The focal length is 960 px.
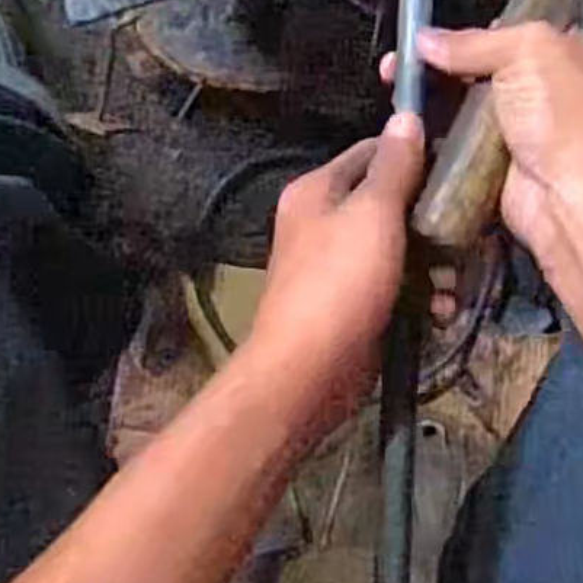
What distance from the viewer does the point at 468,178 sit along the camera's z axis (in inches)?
15.04

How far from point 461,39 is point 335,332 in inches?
5.38

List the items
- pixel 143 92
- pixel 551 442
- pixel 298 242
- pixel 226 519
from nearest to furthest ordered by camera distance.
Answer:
pixel 226 519 → pixel 298 242 → pixel 551 442 → pixel 143 92

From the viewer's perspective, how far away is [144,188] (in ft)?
2.702

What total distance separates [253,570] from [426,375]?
25.3 centimetres

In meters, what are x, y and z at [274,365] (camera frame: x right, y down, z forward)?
(-0.006, 0.026, 0.357)

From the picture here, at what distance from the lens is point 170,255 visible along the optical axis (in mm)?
843

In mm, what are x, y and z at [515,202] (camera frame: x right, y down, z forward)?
(91, -36, 382)

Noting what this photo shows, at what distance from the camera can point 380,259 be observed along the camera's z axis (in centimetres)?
37.2

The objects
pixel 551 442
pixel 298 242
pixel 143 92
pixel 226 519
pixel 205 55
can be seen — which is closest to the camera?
pixel 226 519

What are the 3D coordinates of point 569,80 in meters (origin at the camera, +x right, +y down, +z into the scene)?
(0.108, -0.082, 0.360)

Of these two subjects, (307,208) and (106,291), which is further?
(106,291)

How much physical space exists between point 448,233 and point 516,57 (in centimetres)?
7.6

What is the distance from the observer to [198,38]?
25.41 inches

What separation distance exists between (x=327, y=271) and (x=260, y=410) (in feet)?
0.192

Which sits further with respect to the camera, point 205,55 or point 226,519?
point 205,55

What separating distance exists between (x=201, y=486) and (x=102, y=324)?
19.96 inches

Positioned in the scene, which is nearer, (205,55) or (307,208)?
(307,208)

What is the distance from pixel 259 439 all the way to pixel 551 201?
142 mm

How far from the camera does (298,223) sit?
387 millimetres

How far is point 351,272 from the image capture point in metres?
0.369

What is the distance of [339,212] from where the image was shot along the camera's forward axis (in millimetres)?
383

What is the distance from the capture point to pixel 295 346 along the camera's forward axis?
36.0 centimetres
